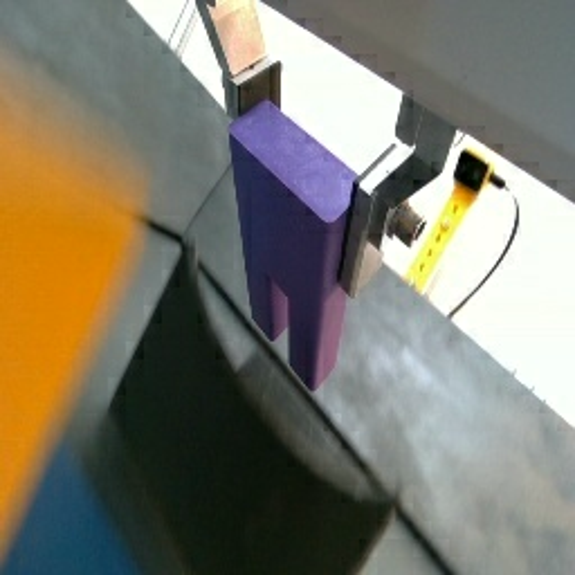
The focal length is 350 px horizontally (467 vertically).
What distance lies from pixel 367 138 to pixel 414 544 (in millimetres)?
488

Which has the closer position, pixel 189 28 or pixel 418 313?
pixel 418 313

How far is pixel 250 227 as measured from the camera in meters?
0.152

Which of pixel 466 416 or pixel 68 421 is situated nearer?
pixel 68 421

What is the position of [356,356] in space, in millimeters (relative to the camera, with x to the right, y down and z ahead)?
(84, 56, 394)

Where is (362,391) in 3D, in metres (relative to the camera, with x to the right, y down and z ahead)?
(0.086, 0.080, 0.369)

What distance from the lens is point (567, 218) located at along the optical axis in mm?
483

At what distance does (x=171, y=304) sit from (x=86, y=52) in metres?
0.338

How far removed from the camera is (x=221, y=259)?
0.469 meters

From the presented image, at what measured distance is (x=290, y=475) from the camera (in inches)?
4.86

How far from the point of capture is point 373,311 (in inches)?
17.02

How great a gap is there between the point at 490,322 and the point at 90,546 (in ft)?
1.744

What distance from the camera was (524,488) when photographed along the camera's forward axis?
32.4cm

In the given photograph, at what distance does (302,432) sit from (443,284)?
346mm

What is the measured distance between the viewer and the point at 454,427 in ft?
1.158

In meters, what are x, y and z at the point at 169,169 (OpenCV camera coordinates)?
(-0.151, -0.123, 0.478)

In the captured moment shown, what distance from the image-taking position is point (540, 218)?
0.496m

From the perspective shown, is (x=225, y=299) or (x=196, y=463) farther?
(x=225, y=299)

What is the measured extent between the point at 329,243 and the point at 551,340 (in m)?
0.495

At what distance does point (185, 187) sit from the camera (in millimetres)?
502

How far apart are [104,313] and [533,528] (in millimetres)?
376

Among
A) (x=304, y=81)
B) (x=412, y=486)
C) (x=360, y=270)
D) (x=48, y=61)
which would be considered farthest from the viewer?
(x=304, y=81)

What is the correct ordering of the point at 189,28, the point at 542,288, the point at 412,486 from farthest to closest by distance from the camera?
the point at 189,28 → the point at 542,288 → the point at 412,486
